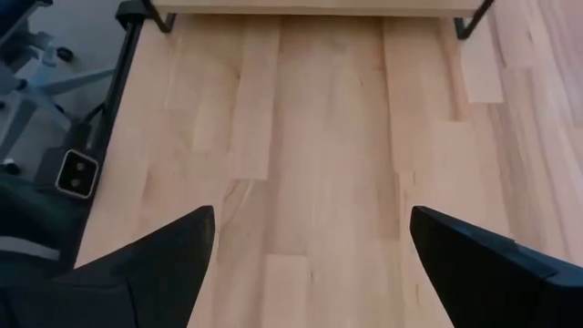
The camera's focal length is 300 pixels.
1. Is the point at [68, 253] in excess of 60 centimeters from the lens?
nope
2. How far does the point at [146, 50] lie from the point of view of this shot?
Estimated at 40.1 centimeters.
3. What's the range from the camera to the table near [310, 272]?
Close to 29.4 centimeters.
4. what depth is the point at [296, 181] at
Somewhere near 32.6 centimeters.
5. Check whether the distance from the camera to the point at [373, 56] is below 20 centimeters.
nope
